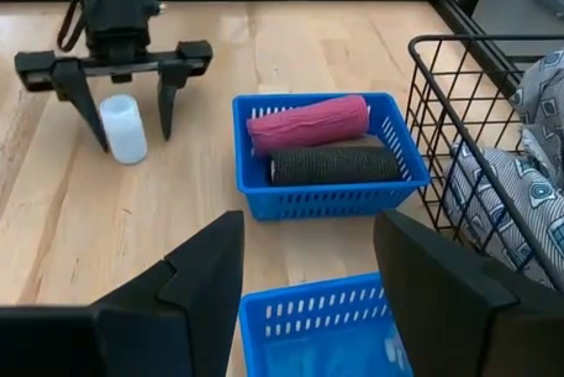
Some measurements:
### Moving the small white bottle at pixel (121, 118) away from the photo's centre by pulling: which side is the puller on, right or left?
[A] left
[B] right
[A]

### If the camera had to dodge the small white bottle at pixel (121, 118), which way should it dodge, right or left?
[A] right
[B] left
[A]

